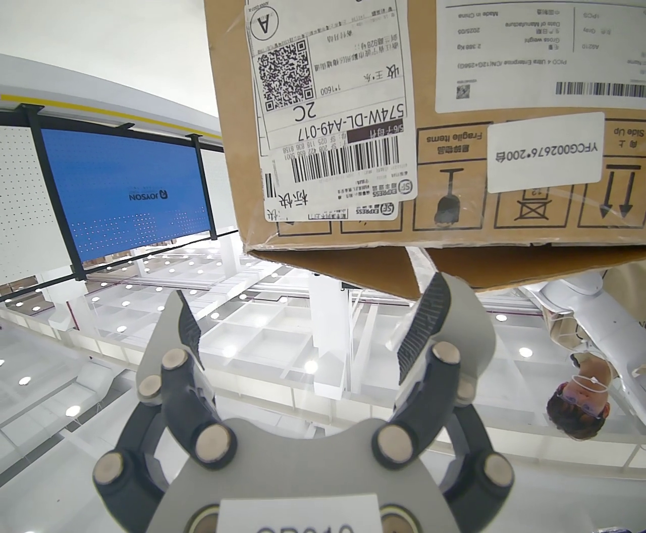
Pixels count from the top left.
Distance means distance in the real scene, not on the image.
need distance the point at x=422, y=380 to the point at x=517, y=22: 0.149m
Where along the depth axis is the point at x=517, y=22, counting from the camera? 0.088m
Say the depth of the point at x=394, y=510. 0.047m
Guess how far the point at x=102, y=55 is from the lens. 0.163m
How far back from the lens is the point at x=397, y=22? 0.098m
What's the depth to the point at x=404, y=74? 0.105m
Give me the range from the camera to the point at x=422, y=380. 0.068m
